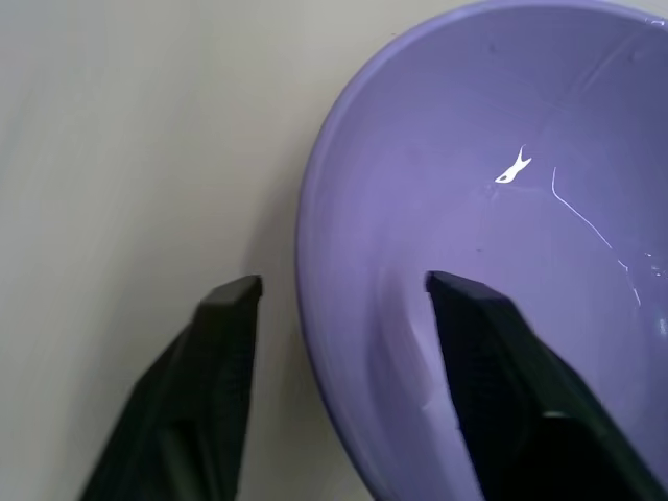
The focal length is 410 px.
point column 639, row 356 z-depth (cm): 12.8
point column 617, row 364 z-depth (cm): 12.8
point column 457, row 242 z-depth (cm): 12.7
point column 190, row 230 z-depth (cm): 12.9
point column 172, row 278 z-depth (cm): 12.3
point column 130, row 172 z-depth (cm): 13.4
